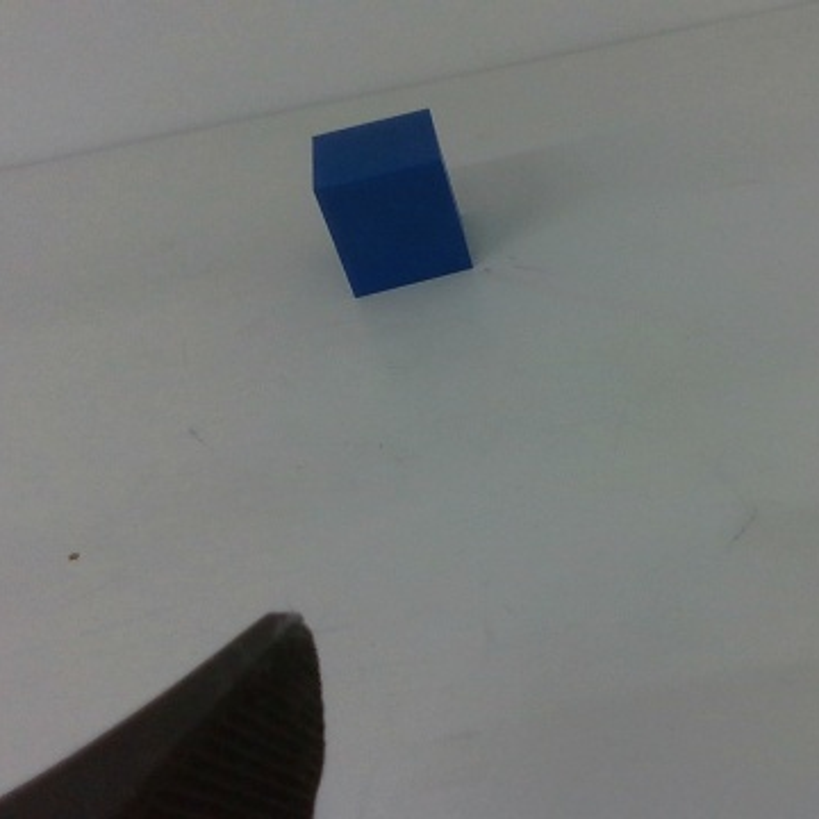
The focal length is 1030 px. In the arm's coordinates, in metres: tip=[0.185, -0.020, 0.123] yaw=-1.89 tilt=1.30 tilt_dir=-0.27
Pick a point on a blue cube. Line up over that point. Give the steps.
Blue cube: pixel (390, 203)
Going straight down, the gripper lands: below the picture
Gap right in the picture ≈ -0.094 m
Gap up in the picture ≈ 0.304 m
Picture right, in the arm's axes = (cos(yaw), sin(yaw)) = (cos(-1.89), sin(-1.89)) = (-0.314, -0.949)
Picture up, in the arm's axes = (-sin(yaw), cos(yaw)) = (0.949, -0.314)
Move = gap right * picture right + gap up * picture up = -0.094 * (-0.314, -0.949) + 0.304 * (0.949, -0.314) = (0.318, -0.006) m
Goal = tip + move = (0.185, -0.020) + (0.318, -0.006) = (0.503, -0.026) m
Distance to move = sqrt(0.318^2 + (-0.006)^2) = 0.318 m
Lined up before moving (within 0.02 m)? 0.318 >= 0.02, so no
